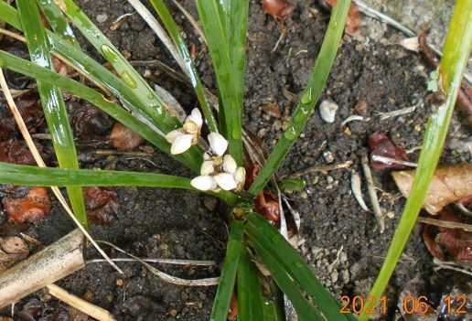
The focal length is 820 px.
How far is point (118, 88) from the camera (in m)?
0.280
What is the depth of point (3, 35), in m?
0.314
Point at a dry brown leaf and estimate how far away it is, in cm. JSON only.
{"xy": [124, 137], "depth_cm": 30.8}
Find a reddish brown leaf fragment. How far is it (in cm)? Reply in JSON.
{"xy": [386, 151], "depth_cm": 31.4}
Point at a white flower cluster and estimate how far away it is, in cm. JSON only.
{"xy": [212, 160], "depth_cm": 26.4}
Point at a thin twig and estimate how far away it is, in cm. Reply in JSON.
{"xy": [160, 262], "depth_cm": 29.5}
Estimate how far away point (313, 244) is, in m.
0.309
